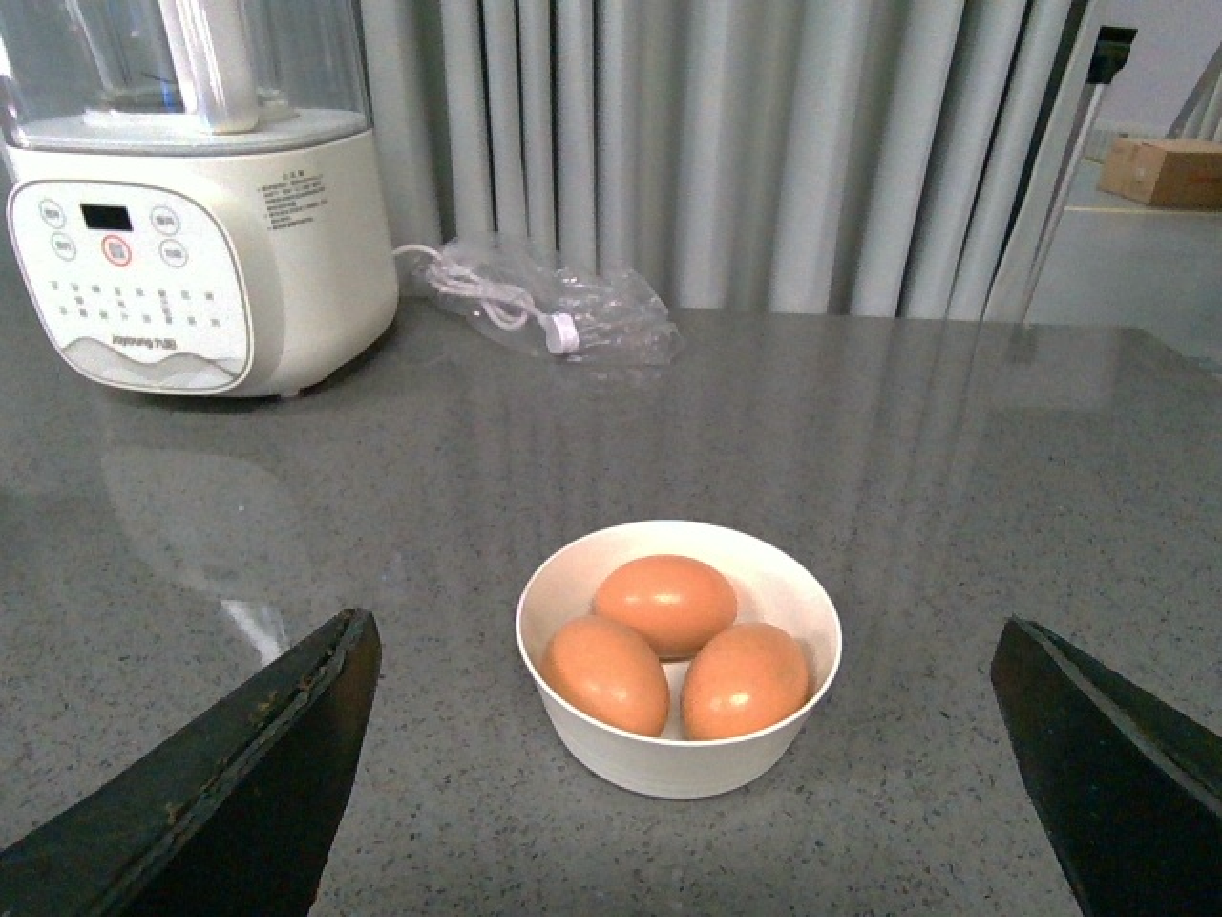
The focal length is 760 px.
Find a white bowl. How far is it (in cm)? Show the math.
Position in the image: (778, 591)
Endpoints: (623, 526), (751, 780)
Size in the image = sqrt((751 - 623)^2 + (780 - 526)^2) = 284 px
True size ≈ 11.4 cm
Depth = focal length * true size / size in the image = 760 * 11.4 / 284 = 30.5 cm
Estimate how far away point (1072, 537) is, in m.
0.406
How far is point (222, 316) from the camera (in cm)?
45.8
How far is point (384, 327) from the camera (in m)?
0.590
